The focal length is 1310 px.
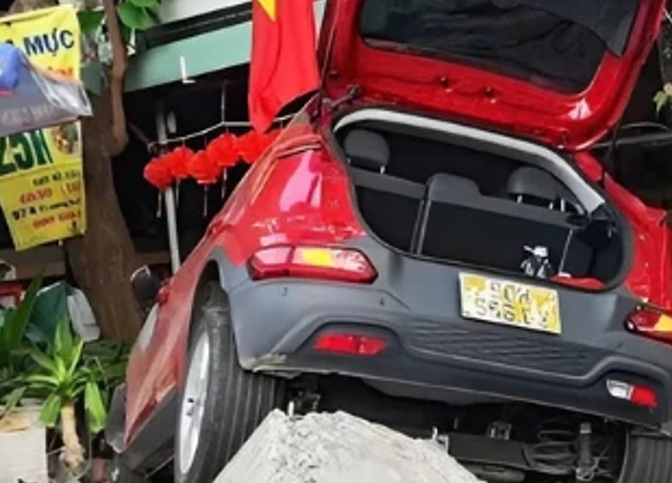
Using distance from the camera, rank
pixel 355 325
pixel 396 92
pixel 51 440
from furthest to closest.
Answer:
1. pixel 51 440
2. pixel 396 92
3. pixel 355 325

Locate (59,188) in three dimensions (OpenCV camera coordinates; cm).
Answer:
(-187, -37, 909)

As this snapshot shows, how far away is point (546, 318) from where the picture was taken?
4930 millimetres

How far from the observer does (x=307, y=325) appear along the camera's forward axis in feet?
15.4

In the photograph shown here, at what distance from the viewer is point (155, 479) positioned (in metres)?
6.91

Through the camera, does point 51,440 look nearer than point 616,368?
No

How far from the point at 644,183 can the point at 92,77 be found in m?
4.72

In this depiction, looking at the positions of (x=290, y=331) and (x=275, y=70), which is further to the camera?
(x=275, y=70)

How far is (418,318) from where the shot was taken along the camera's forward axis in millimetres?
4771

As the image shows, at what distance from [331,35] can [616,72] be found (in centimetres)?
130

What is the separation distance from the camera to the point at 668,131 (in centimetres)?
794

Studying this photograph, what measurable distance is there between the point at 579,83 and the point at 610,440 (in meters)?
1.58

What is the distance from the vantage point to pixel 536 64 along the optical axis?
5.73m

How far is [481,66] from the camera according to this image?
570 centimetres

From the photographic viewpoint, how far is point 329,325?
470 centimetres

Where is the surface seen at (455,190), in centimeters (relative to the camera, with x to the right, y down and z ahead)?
(52, -22, 567)

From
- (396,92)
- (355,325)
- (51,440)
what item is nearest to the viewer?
(355,325)

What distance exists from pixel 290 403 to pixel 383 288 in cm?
64

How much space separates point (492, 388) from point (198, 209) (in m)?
7.88

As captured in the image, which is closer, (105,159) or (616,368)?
(616,368)

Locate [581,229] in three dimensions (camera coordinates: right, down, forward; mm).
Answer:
(1072, -50, 5669)

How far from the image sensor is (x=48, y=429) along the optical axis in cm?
824

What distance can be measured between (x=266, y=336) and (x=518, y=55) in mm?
1827
